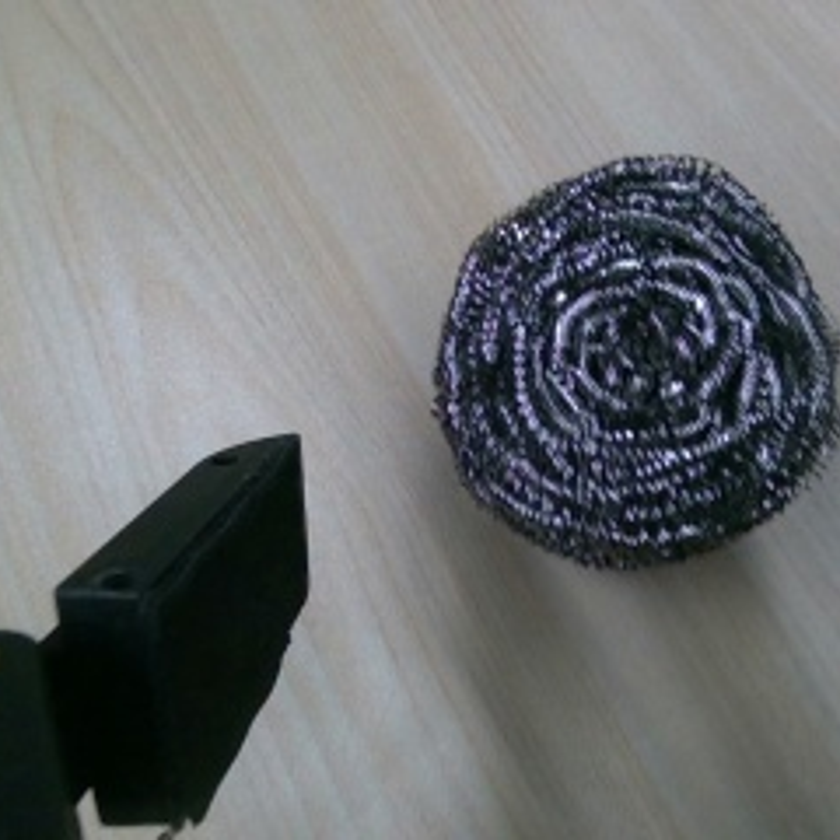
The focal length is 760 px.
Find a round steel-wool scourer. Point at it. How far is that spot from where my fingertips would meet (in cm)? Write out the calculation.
Where the fingertips would meet: at (580, 464), depth ≈ 11.2 cm
Round steel-wool scourer: at (635, 358), depth ≈ 10.1 cm
Forward = object depth - fingertip depth = 10.1 - 11.2 = -1.1 cm
Right of the fingertips ≈ 0.6 cm
Down from the fingertips ≈ -1.5 cm
Total distance = sqrt(forward^2 + right^2 + down^2) = sqrt((-1.1)^2 + 0.6^2 + (-1.5)^2) = 2.0 cm
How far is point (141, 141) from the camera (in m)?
0.15
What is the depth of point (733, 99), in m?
0.15
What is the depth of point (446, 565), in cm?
13.6
